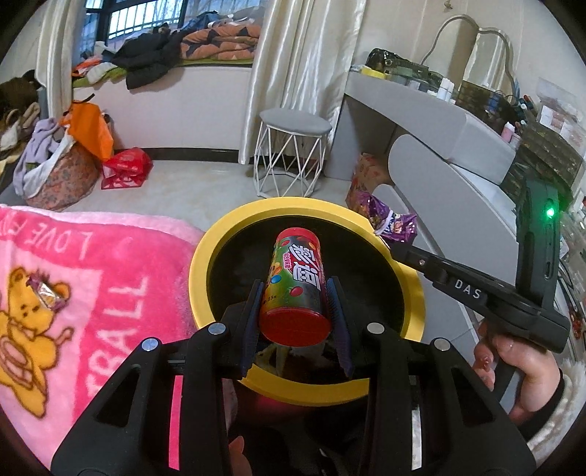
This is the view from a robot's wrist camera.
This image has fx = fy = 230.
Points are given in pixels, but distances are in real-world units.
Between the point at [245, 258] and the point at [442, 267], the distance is 22 cm.
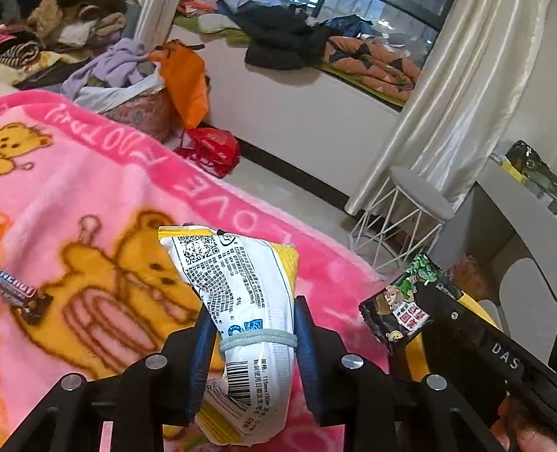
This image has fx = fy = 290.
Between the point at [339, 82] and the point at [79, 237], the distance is 137 cm.
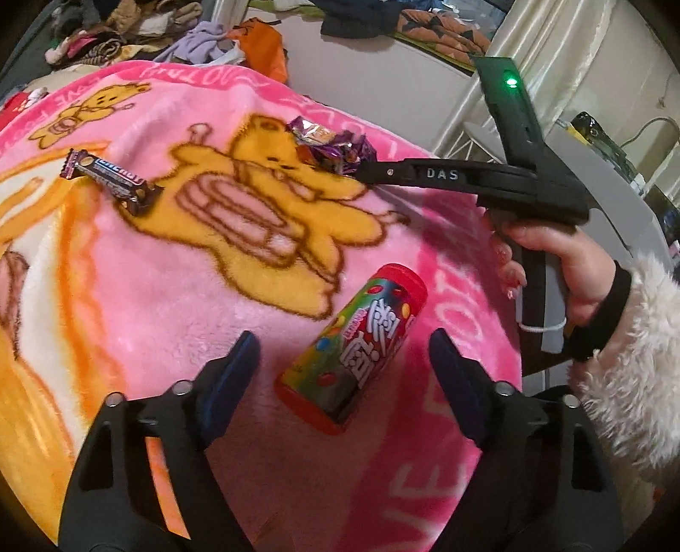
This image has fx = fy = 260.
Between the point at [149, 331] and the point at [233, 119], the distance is 22 cm.
